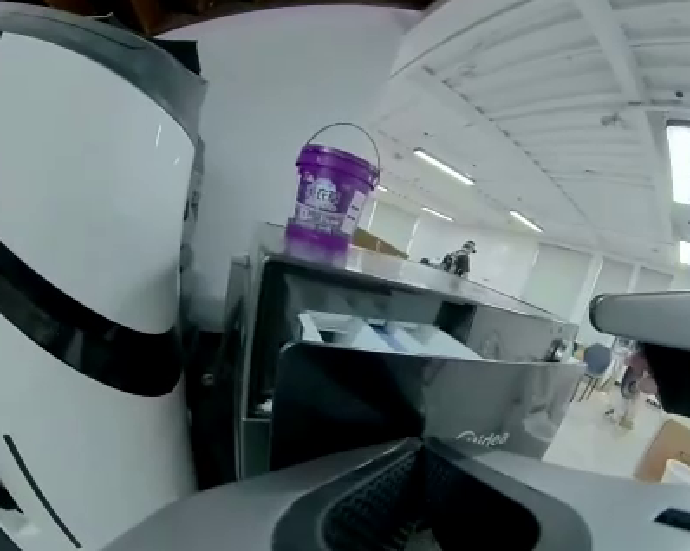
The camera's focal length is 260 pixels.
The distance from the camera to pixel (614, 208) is 2.5 m.
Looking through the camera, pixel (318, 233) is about 0.5 m away.
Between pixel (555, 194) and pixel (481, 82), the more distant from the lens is pixel (555, 194).
